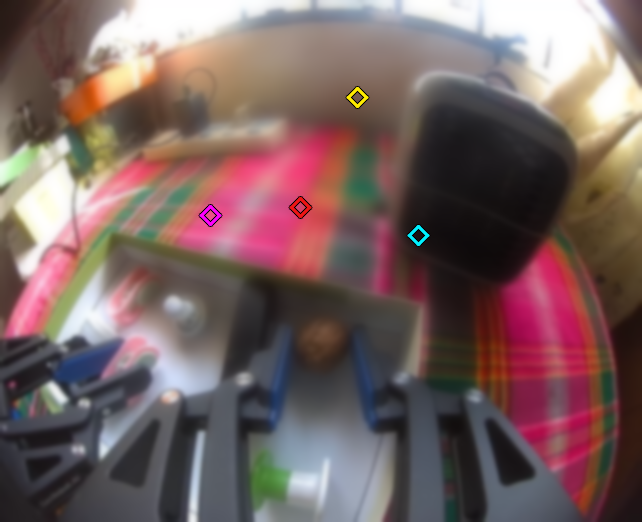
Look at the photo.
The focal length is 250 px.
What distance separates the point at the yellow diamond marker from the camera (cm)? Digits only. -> 34.1
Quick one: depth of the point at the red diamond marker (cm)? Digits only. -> 21.4
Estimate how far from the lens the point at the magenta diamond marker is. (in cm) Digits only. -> 21.1
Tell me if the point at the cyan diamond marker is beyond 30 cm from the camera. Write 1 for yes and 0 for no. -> 0
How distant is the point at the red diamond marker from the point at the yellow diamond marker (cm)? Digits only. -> 27.9
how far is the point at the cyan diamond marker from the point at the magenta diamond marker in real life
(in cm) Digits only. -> 17.8
